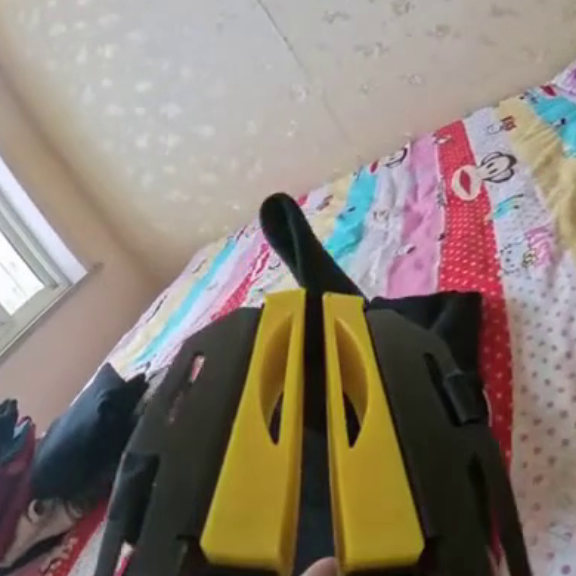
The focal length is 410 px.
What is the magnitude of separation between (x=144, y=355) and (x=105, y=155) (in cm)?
128.3

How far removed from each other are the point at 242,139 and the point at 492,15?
1.186 meters

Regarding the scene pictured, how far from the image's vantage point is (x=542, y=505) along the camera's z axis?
0.323 meters

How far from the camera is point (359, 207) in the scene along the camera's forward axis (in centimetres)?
137.9

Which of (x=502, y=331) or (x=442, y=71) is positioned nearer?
(x=502, y=331)

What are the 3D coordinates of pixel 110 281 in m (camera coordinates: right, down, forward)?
(-1.018, -0.044, 2.257)

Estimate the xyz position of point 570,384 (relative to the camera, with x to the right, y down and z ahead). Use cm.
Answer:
(33.0, 11.0, 40.7)

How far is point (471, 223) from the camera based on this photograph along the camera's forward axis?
2.852ft

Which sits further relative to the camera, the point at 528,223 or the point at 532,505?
the point at 528,223

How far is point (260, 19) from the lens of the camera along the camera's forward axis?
1526mm

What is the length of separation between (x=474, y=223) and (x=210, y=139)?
1.418 m

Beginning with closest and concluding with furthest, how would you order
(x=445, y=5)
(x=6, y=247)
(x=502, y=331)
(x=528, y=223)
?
(x=502, y=331), (x=528, y=223), (x=445, y=5), (x=6, y=247)

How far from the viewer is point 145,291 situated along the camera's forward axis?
2.416m

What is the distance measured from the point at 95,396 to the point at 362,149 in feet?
4.665

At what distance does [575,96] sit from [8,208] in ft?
8.992

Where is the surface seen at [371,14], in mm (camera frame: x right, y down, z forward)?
(309, -1064, 1395)

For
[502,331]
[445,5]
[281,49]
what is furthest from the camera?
[281,49]

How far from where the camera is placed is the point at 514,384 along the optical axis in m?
0.464

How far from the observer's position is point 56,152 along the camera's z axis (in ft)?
7.228

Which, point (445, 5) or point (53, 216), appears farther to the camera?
point (53, 216)

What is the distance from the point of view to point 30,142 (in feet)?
6.891

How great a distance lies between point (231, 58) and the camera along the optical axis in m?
1.652

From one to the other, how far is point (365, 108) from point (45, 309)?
1808mm
